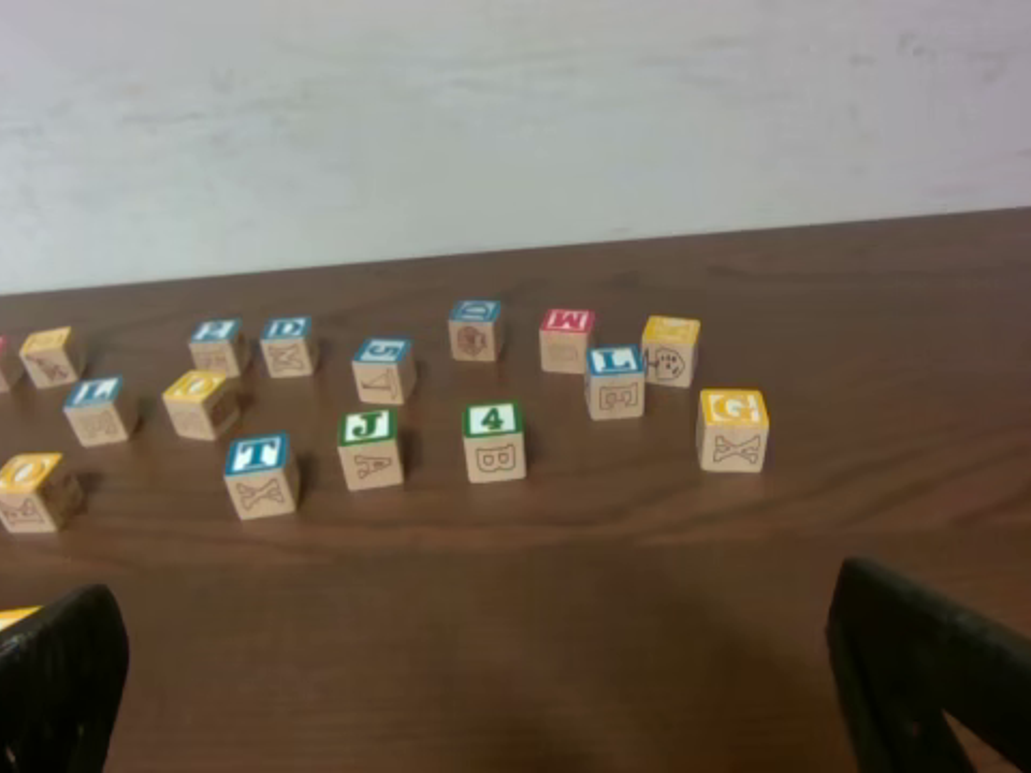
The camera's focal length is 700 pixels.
the small wooden cube seen at x=735, y=421 width, estimated - 3 centimeters.
the small wooden cube seen at x=735, y=421 camera range - 34 centimeters.
